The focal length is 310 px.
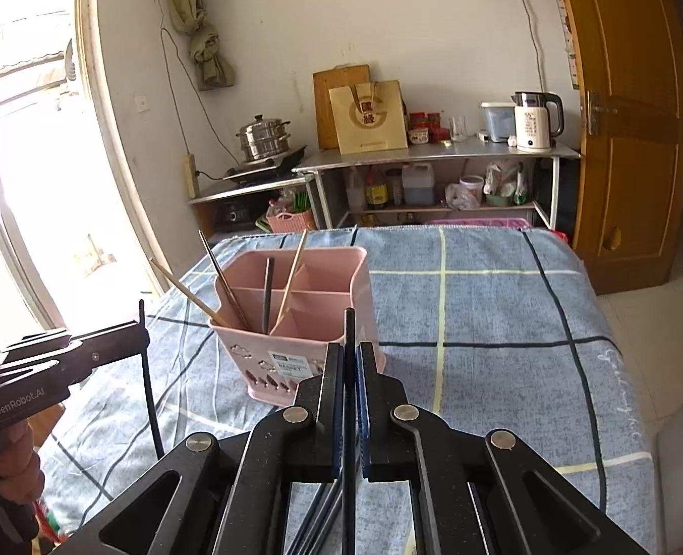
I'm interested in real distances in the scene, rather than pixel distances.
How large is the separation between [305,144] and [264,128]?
11.21 inches

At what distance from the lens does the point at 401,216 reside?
1.646m

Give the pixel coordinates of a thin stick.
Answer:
[149, 389]

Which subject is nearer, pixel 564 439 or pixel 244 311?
pixel 564 439

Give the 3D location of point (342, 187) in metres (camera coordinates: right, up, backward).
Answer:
(0.003, 0.464, -1.558)

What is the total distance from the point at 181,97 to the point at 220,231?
2.652 feet

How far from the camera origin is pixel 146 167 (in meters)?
1.212

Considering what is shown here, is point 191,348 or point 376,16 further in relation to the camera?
point 376,16

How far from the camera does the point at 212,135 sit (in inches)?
61.75

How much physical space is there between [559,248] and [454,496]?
0.543m

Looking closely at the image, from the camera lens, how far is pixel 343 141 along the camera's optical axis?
4.351ft

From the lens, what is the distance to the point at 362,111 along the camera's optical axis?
122.7 centimetres

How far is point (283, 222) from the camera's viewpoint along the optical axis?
1.419 meters

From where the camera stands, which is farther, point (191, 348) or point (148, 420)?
point (191, 348)

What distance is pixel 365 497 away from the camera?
213mm

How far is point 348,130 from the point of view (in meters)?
1.293

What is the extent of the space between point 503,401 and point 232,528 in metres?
0.288

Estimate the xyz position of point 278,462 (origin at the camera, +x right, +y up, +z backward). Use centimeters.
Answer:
(-1.5, -4.3, -6.3)
